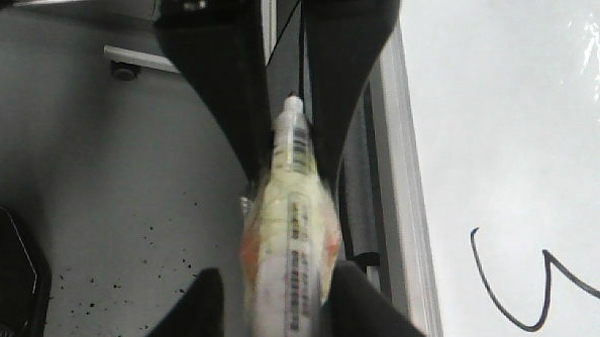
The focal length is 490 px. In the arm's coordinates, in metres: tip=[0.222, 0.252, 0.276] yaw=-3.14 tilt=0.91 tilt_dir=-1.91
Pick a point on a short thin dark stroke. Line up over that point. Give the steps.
Short thin dark stroke: pixel (550, 260)
Spot straight below the gripper: (283, 301)
Offset right in the picture ≈ 0.193 m
Offset up in the picture ≈ 0.050 m
Picture right, in the arm's axes = (cos(yaw), sin(yaw)) = (cos(-3.14), sin(-3.14)) = (-1.000, -0.002)
Picture up, in the arm's axes = (-sin(yaw), cos(yaw)) = (0.002, -1.000)
Move = offset right · picture right + offset up · picture up = 0.193 · (-1.000, -0.002) + 0.050 · (0.002, -1.000) = (-0.193, -0.050) m
New position = tip + move = (0.222, 0.252) + (-0.193, -0.050) = (0.029, 0.202) m
Distance to move = √((-0.193)² + (-0.050)²) = 0.199 m
Lined up already (within 0.02 m)? 0.199 ≥ 0.02, so no
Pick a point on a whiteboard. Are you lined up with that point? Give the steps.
Whiteboard: pixel (502, 28)
Spot straight below the gripper: (283, 301)
Offset right in the picture ≈ 0.193 m
Offset up in the picture ≈ 0.206 m
Picture right, in the arm's axes = (cos(yaw), sin(yaw)) = (cos(-3.14), sin(-3.14)) = (-1.000, -0.002)
Picture up, in the arm's axes = (-sin(yaw), cos(yaw)) = (0.002, -1.000)
Move = offset right · picture right + offset up · picture up = 0.193 · (-1.000, -0.002) + 0.206 · (0.002, -1.000) = (-0.193, -0.206) m
New position = tip + move = (0.222, 0.252) + (-0.193, -0.206) = (0.029, 0.046) m
Distance to move = √((-0.193)² + (-0.206)²) = 0.282 m
Lined up (within 0.02 m)? 0.282 ≥ 0.02, so no
